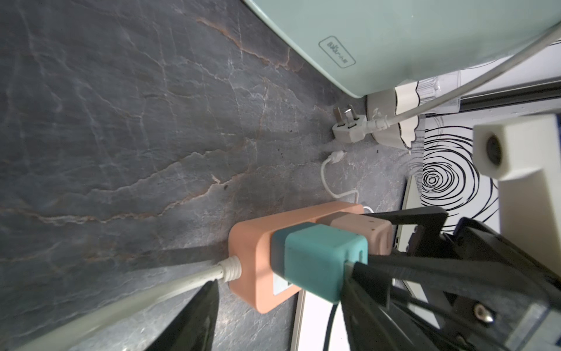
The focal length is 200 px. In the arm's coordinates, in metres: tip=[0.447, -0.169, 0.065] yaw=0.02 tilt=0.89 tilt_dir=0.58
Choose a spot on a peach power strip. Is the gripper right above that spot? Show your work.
Peach power strip: pixel (249, 264)
Going straight down, the gripper lands at: (235, 264)
Offset right in the image: about 0.005 m
Offset up in the image: about 0.001 m
Image right, in the arm's axes = (cos(yaw), sin(yaw)) = (cos(0.02), sin(0.02)) = (1.000, 0.020)
Image up, in the arm's axes = (-sin(yaw), cos(yaw)) = (-0.020, 1.000)
Move = offset right * image right + offset up * image up = 0.005 * (1.000, 0.020) + 0.001 * (-0.020, 1.000) = (0.005, 0.001) m
Goal = tip + move = (0.447, -0.169) + (0.005, 0.001) = (0.452, -0.168) m
Length of the move = sqrt(0.005^2 + 0.001^2) = 0.005 m
Lined up (within 0.02 m)? 0.005 < 0.02, so yes
